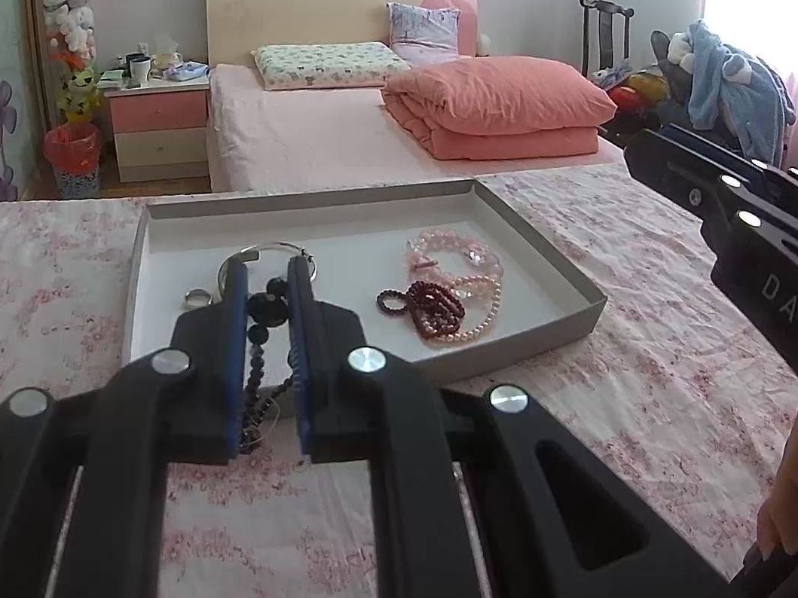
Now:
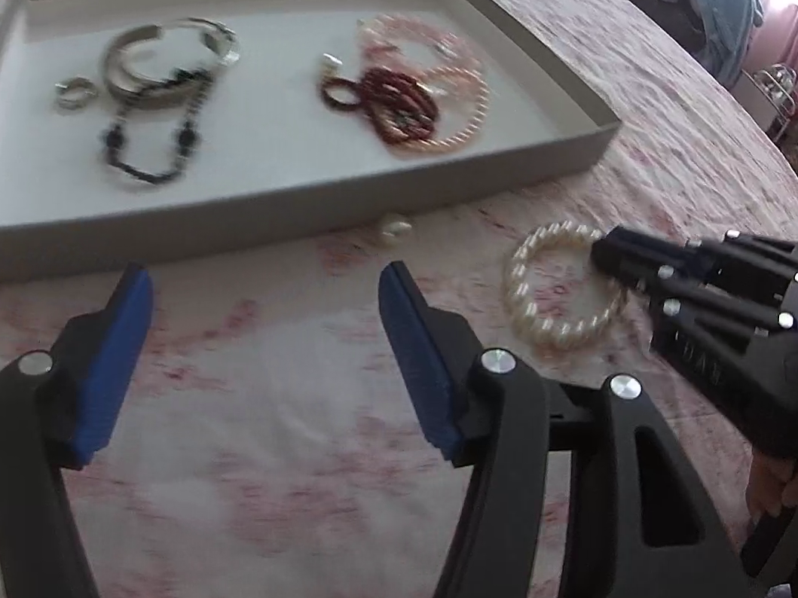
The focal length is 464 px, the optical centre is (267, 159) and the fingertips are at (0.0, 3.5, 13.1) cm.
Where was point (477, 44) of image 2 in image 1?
[499, 247]
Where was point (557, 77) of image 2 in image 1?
[560, 268]
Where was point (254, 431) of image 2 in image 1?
[326, 518]
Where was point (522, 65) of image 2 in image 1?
[534, 261]
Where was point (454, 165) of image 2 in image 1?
[471, 350]
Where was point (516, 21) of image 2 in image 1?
[531, 224]
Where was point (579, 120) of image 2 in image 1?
[575, 300]
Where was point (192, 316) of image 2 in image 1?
[288, 452]
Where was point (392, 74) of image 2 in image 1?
[430, 285]
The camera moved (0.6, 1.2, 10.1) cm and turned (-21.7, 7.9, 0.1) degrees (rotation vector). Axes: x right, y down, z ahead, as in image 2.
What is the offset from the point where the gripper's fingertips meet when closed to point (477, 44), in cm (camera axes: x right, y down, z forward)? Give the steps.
In image 1: (499, 247)
Lens distortion: too large to triangulate
Depth by eye ~ 31.1 cm
Right of the camera ~ 15.6 cm
Down from the camera ~ -8.5 cm
From the fingertips = (right, down, depth) - fingertips = (15.6, -8.5, 31.1) - (0.0, 3.5, 13.1) = (15.6, -12.0, 18.0) cm
Between the fingers? no
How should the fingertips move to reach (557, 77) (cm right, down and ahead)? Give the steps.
In image 1: (560, 268)
Lens distortion: too large to triangulate
Depth by eye ~ 25.0 cm
Right of the camera ~ 18.5 cm
Down from the camera ~ -5.2 cm
From the fingertips = (right, down, depth) - fingertips = (18.5, -5.2, 25.0) - (0.0, 3.5, 13.1) = (18.5, -8.7, 11.9) cm
Between the fingers? no
